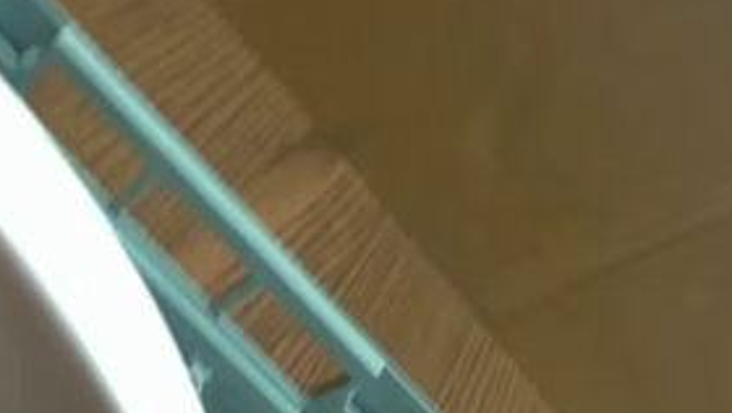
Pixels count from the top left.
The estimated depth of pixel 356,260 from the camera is 0.498 m.
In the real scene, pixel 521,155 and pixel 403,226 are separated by 0.085 m, point to point.
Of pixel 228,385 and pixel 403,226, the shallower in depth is pixel 228,385.
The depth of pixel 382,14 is 0.478 m.
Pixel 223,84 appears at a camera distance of 0.493 m.
